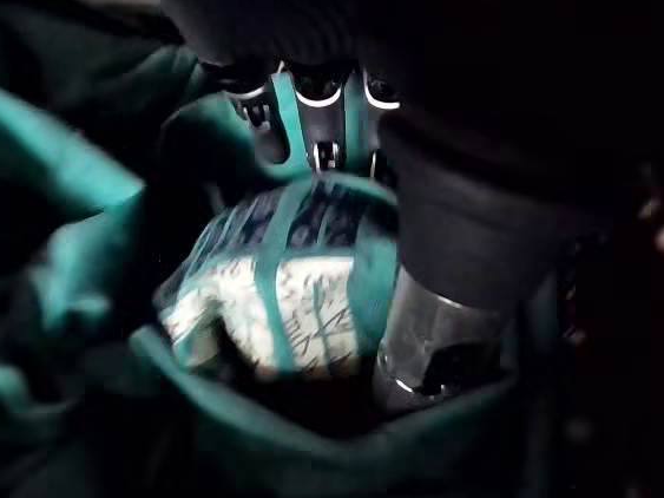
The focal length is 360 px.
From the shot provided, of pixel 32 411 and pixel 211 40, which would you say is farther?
pixel 32 411

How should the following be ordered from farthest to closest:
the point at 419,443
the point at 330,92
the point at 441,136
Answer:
the point at 330,92 > the point at 419,443 > the point at 441,136

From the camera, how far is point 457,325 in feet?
0.214

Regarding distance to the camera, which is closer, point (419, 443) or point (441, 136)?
point (441, 136)

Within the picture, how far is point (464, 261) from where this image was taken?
6.0 centimetres

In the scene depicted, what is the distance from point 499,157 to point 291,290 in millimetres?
53

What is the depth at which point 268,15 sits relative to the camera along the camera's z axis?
5.5 centimetres

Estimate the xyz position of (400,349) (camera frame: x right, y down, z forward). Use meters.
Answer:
(0.014, 0.021, 0.073)

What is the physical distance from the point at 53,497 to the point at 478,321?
0.357 feet

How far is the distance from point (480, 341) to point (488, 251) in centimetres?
2.2

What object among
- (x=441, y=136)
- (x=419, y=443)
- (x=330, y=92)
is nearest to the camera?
(x=441, y=136)

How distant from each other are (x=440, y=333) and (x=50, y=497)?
0.335ft

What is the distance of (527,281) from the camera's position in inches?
2.47

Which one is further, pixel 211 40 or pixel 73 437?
pixel 73 437

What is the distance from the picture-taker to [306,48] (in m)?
0.061

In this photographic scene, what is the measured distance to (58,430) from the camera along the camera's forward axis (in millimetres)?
95

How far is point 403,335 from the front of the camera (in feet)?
0.233

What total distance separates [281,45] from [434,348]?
6.2 centimetres

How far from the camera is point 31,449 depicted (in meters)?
0.093

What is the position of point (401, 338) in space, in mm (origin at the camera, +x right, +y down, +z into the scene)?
(14, 18, 71)

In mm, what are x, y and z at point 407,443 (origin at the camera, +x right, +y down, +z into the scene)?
(17, 44, 79)

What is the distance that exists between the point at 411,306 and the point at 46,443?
0.099 metres

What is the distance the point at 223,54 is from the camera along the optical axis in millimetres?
67
